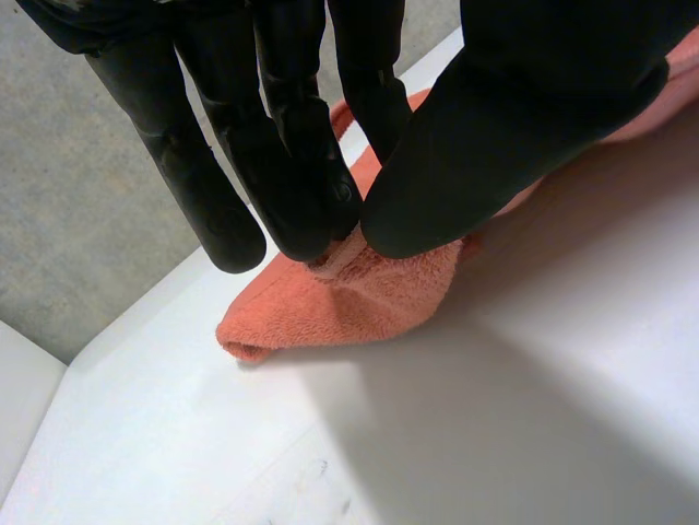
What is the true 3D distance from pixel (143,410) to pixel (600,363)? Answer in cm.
34 cm.
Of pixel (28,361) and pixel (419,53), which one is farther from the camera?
Pixel (419,53).
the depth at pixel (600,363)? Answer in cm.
15 cm.
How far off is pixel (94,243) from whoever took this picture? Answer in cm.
64 cm.
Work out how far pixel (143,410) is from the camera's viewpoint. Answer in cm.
36 cm.
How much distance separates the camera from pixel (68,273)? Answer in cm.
64 cm.
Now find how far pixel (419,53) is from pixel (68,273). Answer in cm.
68 cm.
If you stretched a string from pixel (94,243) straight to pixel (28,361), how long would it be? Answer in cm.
19 cm.
